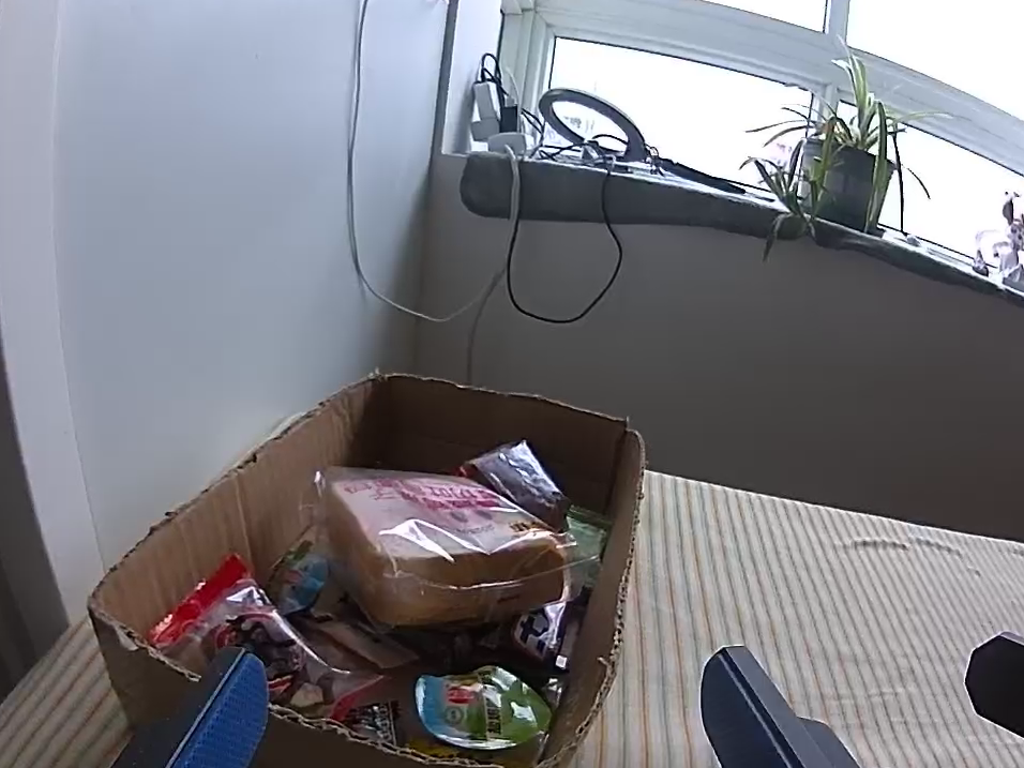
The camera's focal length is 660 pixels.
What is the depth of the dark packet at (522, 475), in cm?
35.6
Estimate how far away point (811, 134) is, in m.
0.694
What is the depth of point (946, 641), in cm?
31.9
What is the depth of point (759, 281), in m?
0.736
